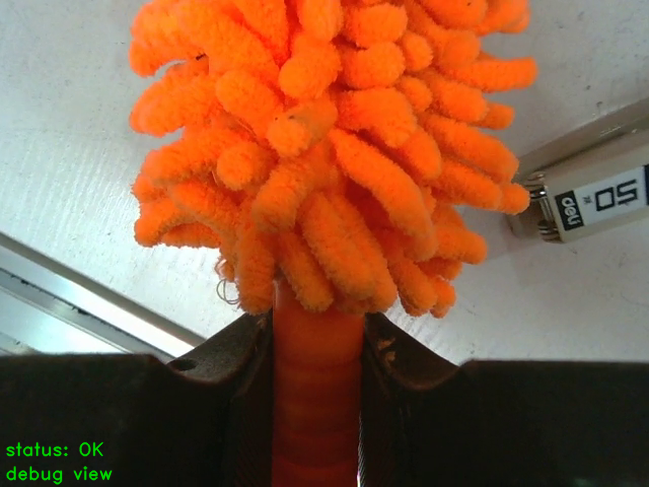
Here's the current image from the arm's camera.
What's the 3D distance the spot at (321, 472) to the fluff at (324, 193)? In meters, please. Roughly 0.071 meters.
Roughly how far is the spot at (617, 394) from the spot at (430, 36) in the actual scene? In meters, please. Roughly 0.081 meters.
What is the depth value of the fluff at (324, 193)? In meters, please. Roughly 0.084 meters.
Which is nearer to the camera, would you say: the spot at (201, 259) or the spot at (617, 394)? The spot at (617, 394).
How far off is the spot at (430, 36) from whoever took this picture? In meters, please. Roughly 0.089 meters.
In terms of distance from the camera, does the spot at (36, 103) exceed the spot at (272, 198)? Yes.
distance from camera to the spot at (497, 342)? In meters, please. Roughly 0.178 meters.
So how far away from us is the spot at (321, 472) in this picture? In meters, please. Roughly 0.102 meters.
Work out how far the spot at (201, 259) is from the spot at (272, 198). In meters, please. Roughly 0.104 meters.
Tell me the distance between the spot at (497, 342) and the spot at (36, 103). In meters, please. Roughly 0.216 meters.
